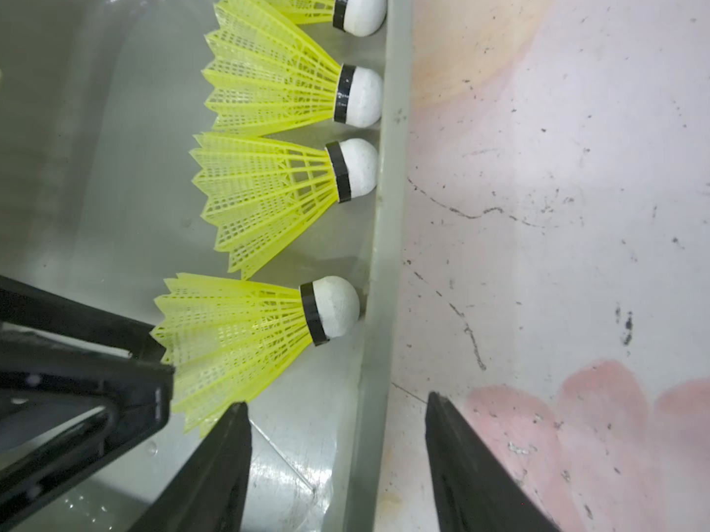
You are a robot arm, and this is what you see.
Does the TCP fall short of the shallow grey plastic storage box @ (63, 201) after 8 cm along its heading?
yes
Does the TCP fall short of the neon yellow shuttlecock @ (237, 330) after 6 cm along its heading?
no
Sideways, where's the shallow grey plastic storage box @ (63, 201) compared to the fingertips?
18.7 cm to the left
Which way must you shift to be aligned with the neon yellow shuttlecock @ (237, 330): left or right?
left
